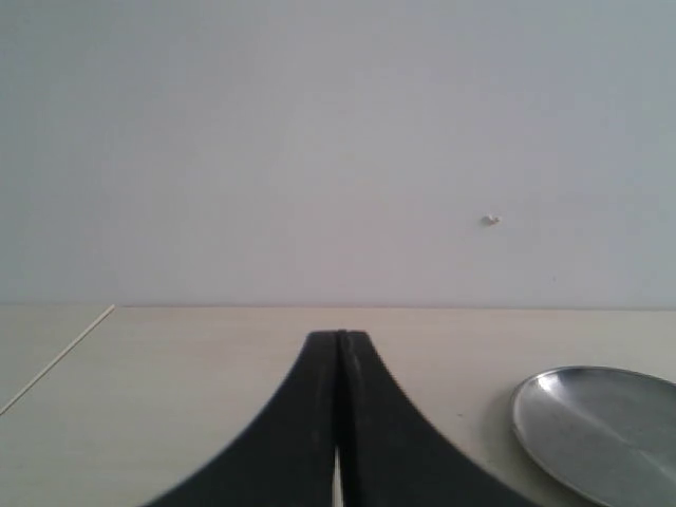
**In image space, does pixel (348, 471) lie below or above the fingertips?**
below

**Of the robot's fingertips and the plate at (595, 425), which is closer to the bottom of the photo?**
the plate at (595, 425)

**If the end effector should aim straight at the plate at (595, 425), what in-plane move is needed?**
right 222 mm, down 245 mm

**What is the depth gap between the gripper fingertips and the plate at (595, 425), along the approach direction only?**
265 mm

